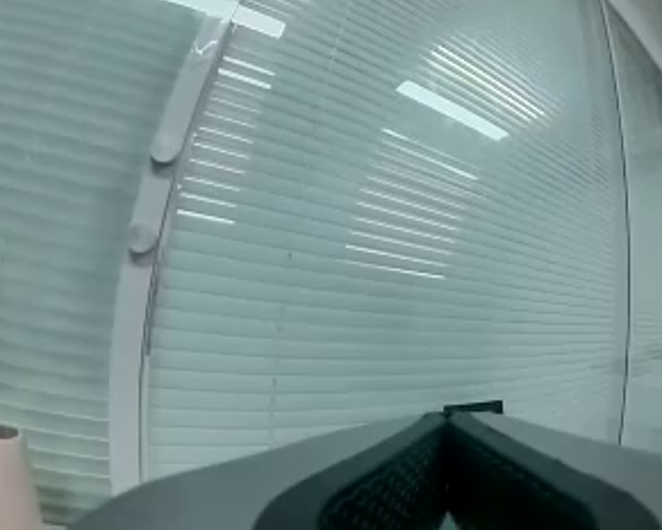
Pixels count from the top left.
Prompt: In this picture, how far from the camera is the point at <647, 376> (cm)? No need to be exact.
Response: 75

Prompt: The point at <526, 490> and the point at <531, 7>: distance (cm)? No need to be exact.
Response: 108

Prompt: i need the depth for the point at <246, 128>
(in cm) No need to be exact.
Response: 44

